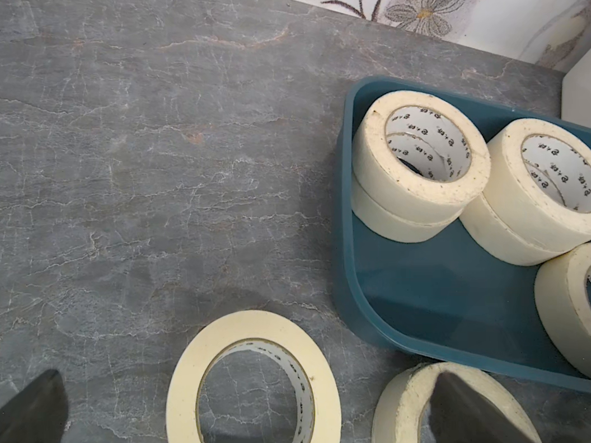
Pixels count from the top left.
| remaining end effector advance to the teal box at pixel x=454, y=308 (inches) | 7.6 |
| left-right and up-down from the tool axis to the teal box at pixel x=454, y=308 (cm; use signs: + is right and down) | 19.0, 16.3 |
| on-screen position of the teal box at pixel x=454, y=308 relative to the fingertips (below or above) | above |
